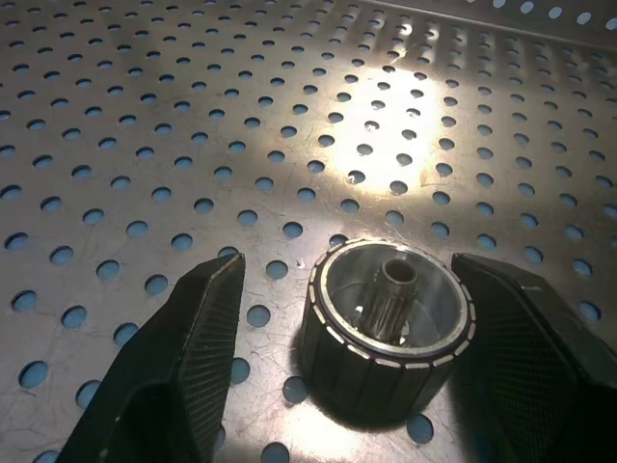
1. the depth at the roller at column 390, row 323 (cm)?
8.3cm
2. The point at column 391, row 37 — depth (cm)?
20.3cm
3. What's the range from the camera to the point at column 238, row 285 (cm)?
9.9cm
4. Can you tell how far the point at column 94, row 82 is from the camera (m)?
0.160m
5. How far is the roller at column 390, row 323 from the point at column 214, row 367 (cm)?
3.9cm
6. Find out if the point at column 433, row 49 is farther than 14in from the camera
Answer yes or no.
no
